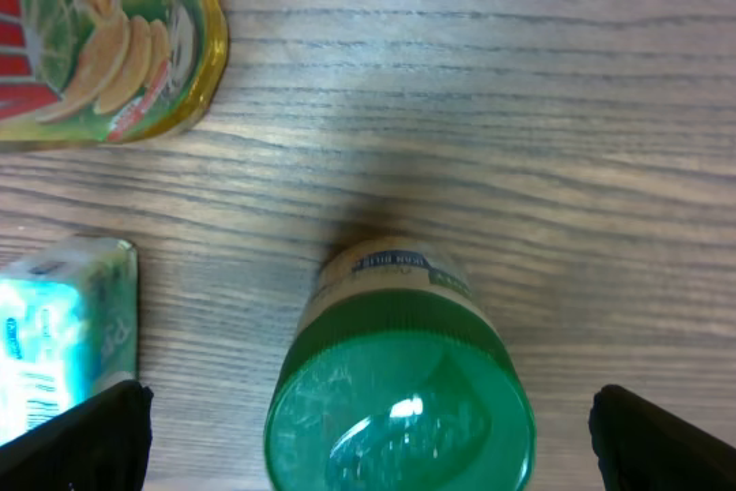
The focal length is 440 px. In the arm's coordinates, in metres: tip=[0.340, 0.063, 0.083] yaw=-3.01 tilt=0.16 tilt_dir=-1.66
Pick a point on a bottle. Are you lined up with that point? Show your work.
Bottle: at (401, 413)
Where the gripper would land: (379, 398)
Offset right in the image ≈ 0.005 m
Offset up in the image ≈ -0.003 m
Image right, in the arm's axes = (cos(yaw), sin(yaw)) = (cos(-3.01), sin(-3.01)) = (-0.991, -0.131)
Image up, in the arm's axes = (-sin(yaw), cos(yaw)) = (0.131, -0.991)
Move = offset right * image right + offset up * image up = 0.005 * (-0.991, -0.131) + (-0.003) * (0.131, -0.991) = (-0.005, 0.002) m
New position = tip + move = (0.340, 0.063) + (-0.005, 0.002) = (0.335, 0.065) m
Distance to move = sqrt((-0.005)^2 + 0.002^2) = 0.005 m
Lined up (within 0.02 m)? 0.005 < 0.02, so yes
